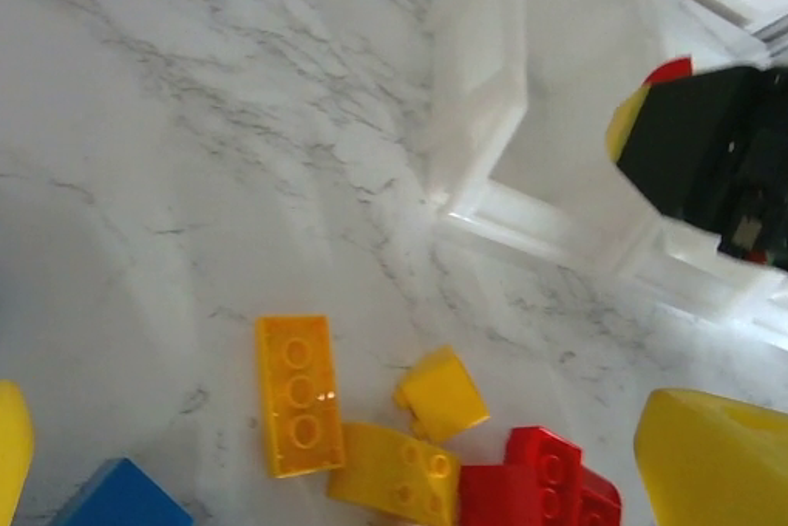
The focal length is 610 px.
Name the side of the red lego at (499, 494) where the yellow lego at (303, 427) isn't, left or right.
right
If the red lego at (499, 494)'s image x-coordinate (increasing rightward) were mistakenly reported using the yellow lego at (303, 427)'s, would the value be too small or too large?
too small
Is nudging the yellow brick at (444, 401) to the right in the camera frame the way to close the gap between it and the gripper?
no
